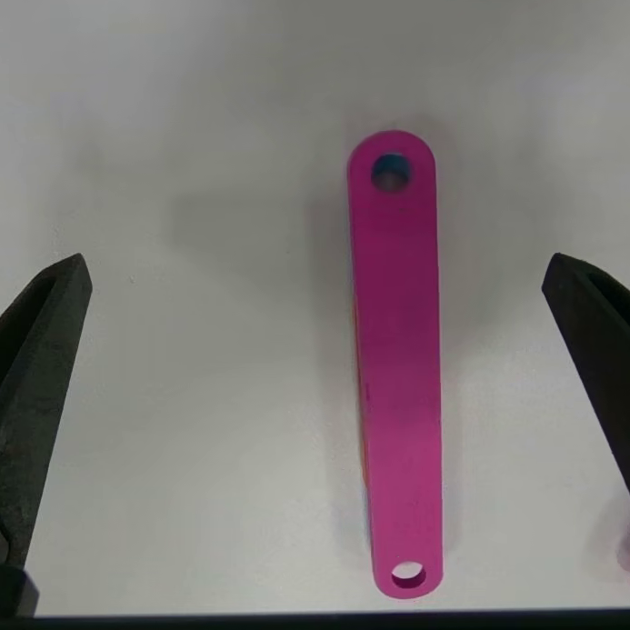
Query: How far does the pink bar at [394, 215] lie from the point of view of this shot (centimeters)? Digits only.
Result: 13.6
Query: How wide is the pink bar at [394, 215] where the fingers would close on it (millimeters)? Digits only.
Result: 20
